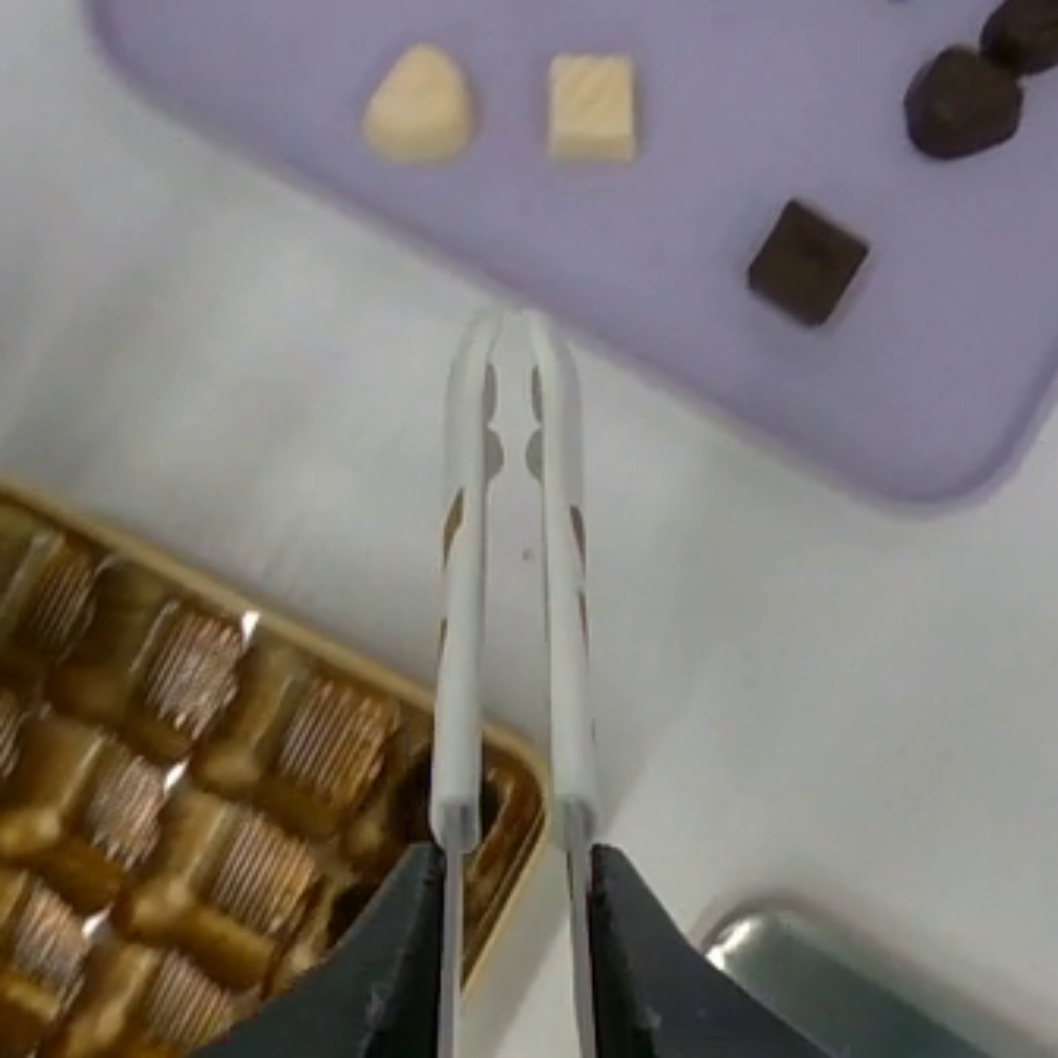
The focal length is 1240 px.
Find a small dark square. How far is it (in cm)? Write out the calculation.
Pixel: (810, 259)
Opposite edges: (780, 307), (832, 220)
Size in the image = √((832 − 780)² + (307 − 220)²) = 101 px
Actual size ≈ 2.9 cm
Distance = focal length × actual size ÷ size in the image = 1240 × 2.9 ÷ 101 = 35.6 cm
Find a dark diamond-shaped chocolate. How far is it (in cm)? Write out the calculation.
Pixel: (965, 108)
Opposite edges: (915, 79), (1007, 140)
Size in the image = √((1007 − 915)² + (140 − 79)²) = 110 px
Actual size ≈ 3.2 cm
Distance = focal length × actual size ÷ size in the image = 1240 × 3.2 ÷ 110 = 36.1 cm
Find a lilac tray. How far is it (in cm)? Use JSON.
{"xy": [776, 70], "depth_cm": 36.5}
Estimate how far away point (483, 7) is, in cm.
36.3
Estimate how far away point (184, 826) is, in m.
0.33
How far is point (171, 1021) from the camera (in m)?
0.33
